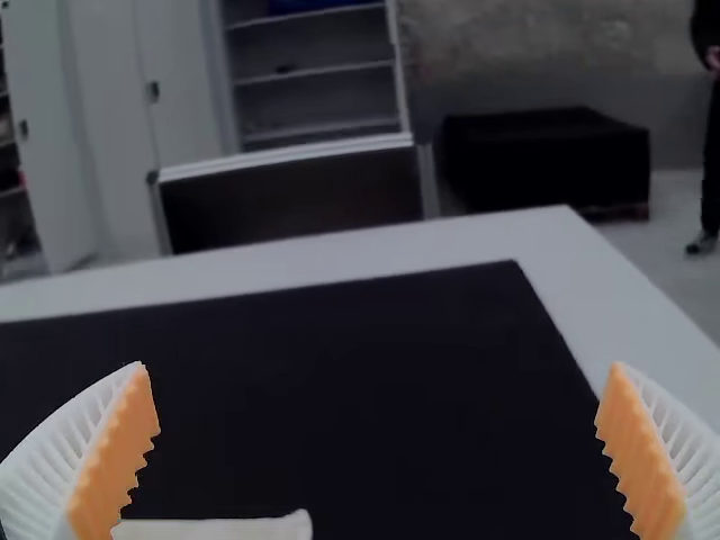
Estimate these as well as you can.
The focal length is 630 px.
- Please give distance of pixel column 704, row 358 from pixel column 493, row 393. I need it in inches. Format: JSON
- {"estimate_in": 10.0}
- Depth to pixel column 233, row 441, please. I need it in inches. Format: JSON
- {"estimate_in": 22.4}
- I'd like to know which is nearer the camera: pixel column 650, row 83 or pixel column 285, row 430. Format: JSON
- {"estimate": "pixel column 285, row 430"}
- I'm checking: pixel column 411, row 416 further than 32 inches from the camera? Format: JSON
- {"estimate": false}
